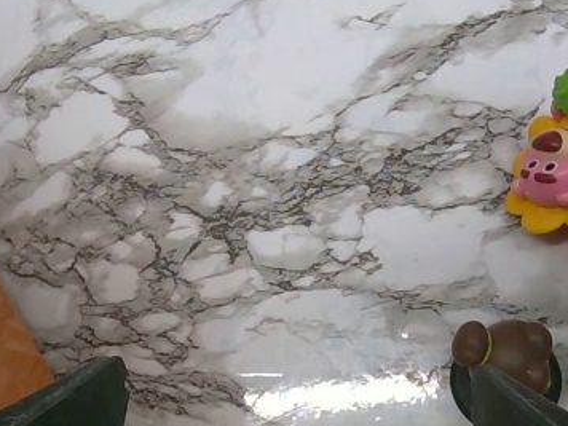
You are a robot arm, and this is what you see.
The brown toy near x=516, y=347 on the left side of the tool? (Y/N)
N
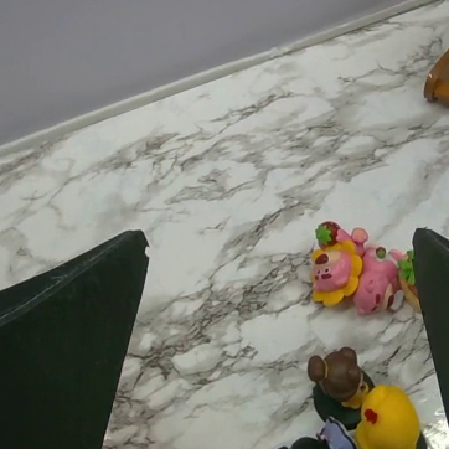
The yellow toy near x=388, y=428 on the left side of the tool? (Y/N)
N
